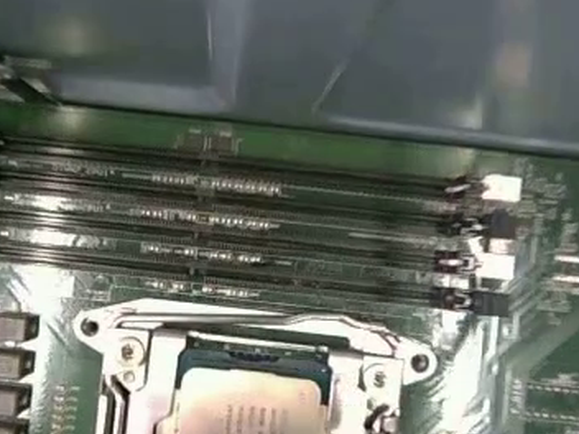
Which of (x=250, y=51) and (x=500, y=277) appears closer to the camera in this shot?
(x=250, y=51)

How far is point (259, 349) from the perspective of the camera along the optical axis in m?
0.183

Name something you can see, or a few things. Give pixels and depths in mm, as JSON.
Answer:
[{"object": "cpu", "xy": [244, 408], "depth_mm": 178}]

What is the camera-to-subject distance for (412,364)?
0.191m

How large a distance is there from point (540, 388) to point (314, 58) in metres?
0.121

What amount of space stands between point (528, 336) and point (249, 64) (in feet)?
0.378

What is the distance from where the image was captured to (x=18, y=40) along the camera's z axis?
5.74 inches

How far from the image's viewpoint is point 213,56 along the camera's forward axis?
0.144 meters

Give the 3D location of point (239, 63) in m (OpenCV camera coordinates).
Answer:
(-0.011, -0.034, 0.147)

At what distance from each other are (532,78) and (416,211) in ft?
0.201

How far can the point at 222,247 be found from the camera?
0.186 m

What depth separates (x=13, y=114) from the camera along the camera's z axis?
7.20 inches

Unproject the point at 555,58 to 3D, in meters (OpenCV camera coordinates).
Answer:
(0.048, -0.029, 0.125)

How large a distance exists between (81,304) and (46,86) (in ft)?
0.209

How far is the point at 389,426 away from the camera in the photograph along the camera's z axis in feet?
0.604

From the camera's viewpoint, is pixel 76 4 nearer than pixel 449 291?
Yes

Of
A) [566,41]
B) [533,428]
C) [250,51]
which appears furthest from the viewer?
[533,428]

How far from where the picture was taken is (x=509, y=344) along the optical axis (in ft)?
0.640
